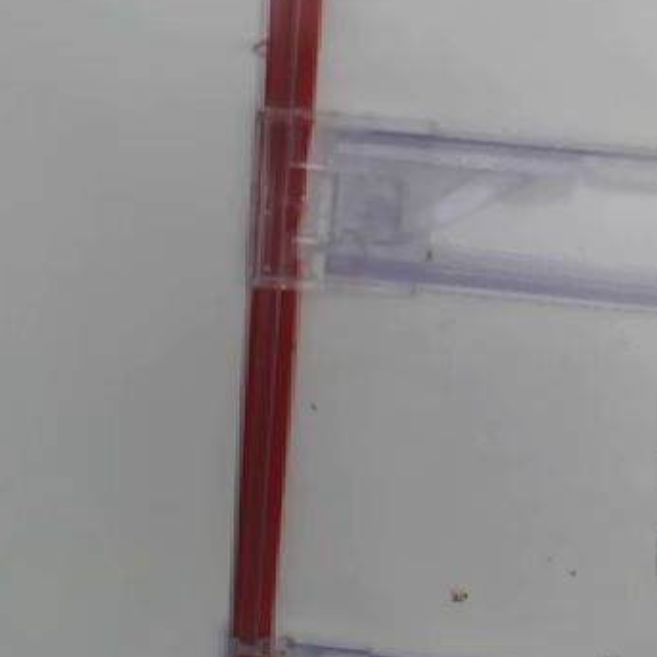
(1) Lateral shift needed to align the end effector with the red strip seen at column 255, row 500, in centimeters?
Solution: Left: 1.6cm
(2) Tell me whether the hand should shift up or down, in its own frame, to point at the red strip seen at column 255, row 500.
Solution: Down
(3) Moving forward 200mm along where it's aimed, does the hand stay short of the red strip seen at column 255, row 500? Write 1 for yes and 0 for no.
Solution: 0
